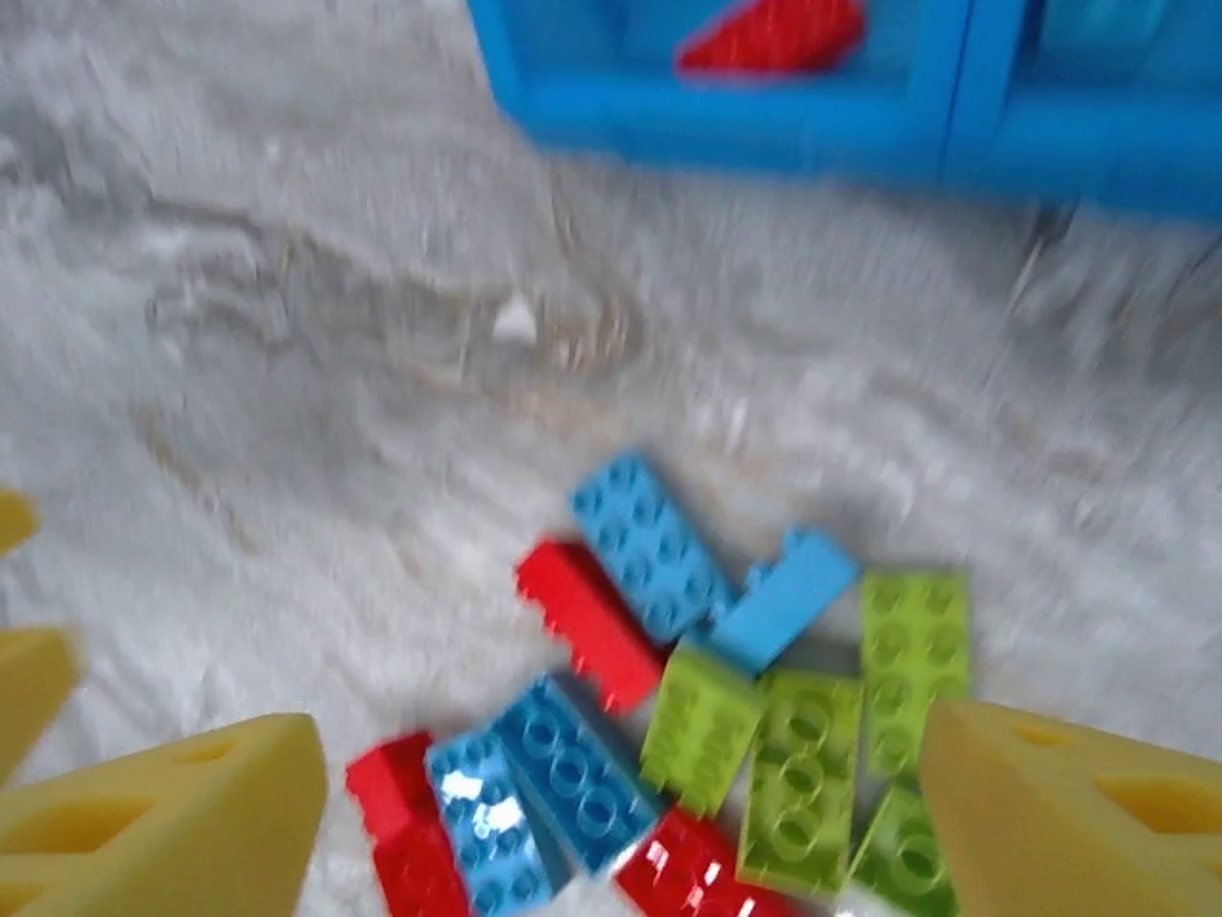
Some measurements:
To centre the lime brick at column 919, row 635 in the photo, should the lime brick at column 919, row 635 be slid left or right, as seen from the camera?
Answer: left
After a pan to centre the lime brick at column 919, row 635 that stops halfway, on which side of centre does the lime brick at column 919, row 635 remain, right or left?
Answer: right
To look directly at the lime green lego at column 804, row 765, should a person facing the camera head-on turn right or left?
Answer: left
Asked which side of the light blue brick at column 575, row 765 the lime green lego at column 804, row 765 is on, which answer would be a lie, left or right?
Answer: left
